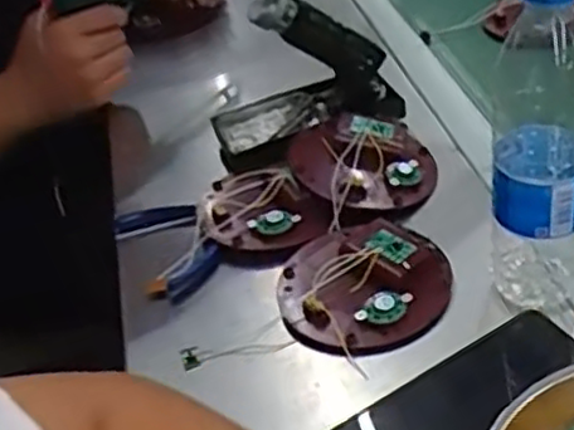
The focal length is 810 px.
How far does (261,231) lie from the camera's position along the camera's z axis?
0.642 meters

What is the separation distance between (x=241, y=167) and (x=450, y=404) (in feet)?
1.035

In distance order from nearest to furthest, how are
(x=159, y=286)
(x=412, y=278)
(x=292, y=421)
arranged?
(x=292, y=421) < (x=412, y=278) < (x=159, y=286)

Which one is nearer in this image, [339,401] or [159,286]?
[339,401]

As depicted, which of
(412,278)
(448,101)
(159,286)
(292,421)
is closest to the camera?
(292,421)

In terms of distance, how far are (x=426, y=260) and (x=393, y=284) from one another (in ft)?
0.099

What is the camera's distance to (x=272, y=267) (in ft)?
2.059

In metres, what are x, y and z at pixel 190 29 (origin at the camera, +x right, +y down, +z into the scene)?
(-0.115, -0.228, 1.042)

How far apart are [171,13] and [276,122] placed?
1.039ft

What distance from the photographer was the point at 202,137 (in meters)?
1.004

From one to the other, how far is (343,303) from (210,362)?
9.9 centimetres

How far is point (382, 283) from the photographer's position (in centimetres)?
55.5

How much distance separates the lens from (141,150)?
3.005 feet

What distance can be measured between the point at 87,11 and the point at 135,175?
175 mm

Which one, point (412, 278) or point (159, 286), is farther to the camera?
point (159, 286)

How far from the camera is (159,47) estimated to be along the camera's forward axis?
965 mm

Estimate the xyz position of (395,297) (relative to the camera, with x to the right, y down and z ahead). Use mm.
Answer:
(74, 56, 543)

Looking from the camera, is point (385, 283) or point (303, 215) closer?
point (385, 283)

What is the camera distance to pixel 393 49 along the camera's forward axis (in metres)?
0.897

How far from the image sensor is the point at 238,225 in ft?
2.122

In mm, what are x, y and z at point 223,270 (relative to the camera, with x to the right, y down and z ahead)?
(-48, 44, 636)

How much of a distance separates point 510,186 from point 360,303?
13.8cm

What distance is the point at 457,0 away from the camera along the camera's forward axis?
1661 millimetres
